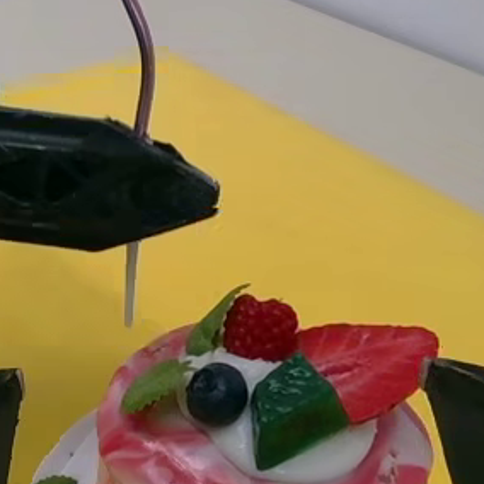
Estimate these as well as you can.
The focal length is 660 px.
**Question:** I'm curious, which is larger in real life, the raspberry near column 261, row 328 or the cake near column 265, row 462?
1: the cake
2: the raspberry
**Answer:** 1

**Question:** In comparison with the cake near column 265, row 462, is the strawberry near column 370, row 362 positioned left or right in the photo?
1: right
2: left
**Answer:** 1

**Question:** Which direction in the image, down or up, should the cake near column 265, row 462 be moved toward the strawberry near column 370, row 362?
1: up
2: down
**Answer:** 1

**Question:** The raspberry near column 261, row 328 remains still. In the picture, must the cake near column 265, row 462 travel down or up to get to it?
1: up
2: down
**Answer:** 1

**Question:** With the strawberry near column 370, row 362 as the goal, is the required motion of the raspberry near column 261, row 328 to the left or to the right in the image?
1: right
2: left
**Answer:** 1

